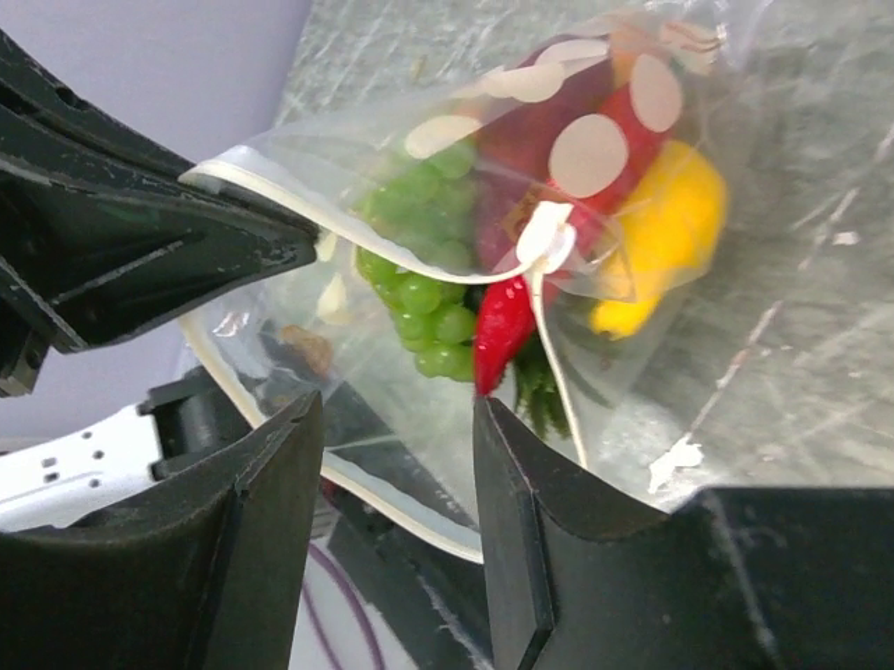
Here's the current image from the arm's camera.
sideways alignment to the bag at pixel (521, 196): Right by 4.0cm.
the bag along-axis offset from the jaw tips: 9.1cm.
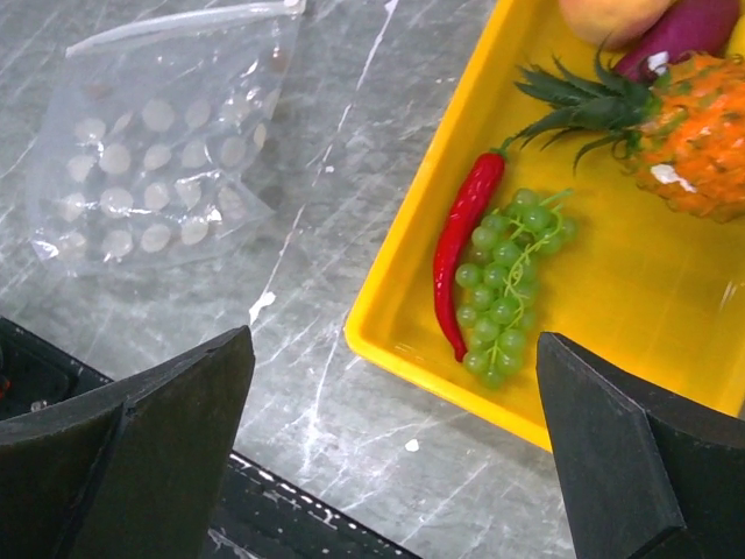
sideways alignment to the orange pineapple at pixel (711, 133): Right by 17.9cm.
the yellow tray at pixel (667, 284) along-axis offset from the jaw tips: 15.3cm.
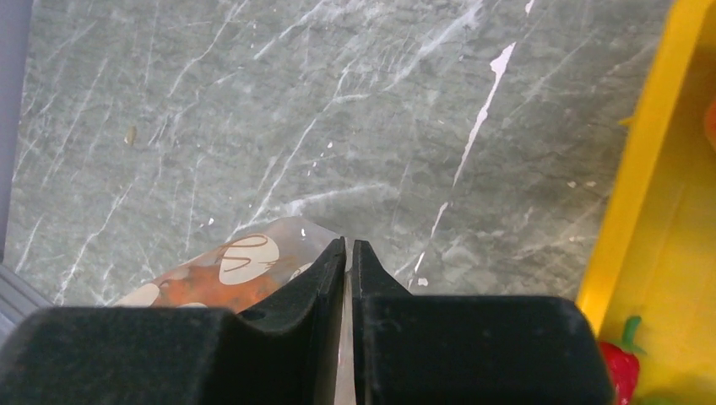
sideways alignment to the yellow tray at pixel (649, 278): Right by 17.9cm.
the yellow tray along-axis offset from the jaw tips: 2.5cm.
